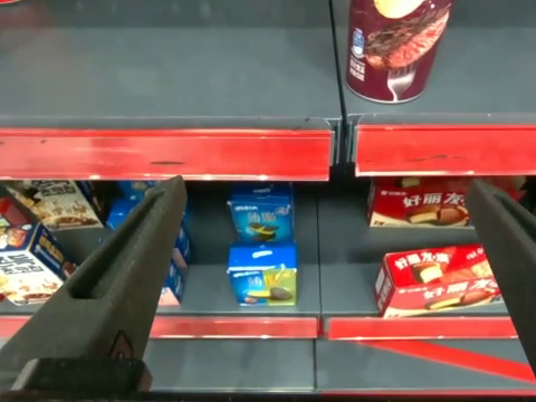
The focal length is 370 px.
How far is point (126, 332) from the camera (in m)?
0.08
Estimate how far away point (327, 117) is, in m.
0.28
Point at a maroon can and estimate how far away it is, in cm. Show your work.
Position in the image: (398, 45)
Edges: (348, 48), (434, 52)
Apparent span = √((434 − 348)² + (52 − 48)²) = 86 px
Real span ≈ 6.2 cm
Depth = focal length × real span ÷ apparent span = 370 × 6.2 ÷ 86 = 26.7 cm
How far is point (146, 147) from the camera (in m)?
0.28
